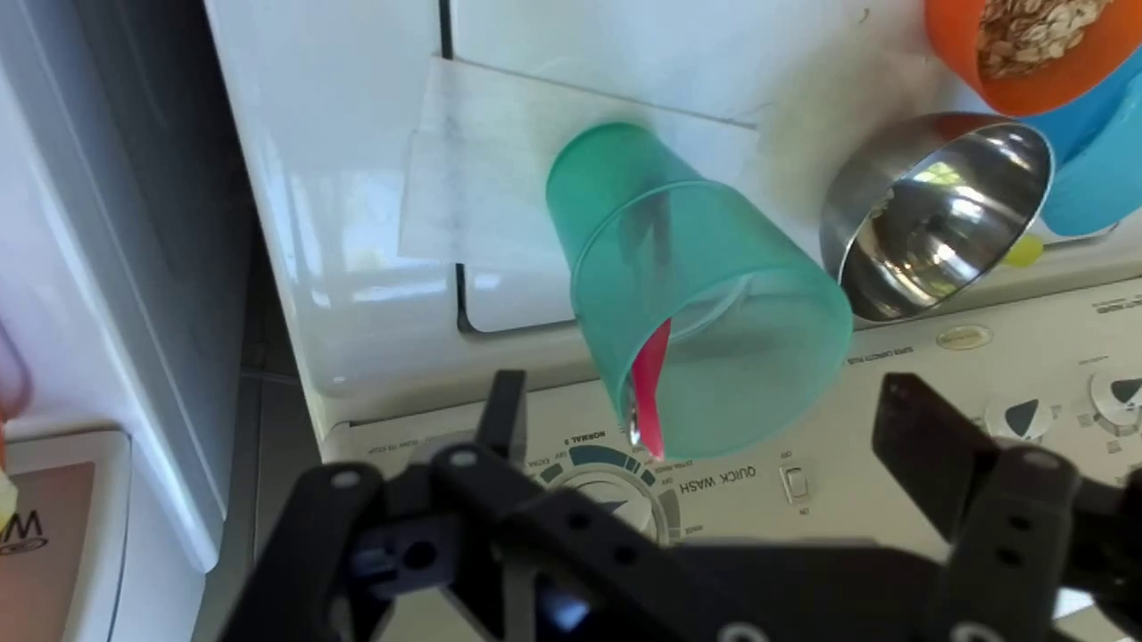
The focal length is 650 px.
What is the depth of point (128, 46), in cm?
35.4
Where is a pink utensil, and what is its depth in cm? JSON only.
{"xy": [653, 383], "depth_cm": 21.7}
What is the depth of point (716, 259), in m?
0.20
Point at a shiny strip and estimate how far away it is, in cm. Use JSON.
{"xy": [633, 420], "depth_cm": 20.6}
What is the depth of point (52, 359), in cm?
28.8
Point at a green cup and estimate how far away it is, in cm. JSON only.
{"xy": [714, 241], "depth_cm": 21.2}
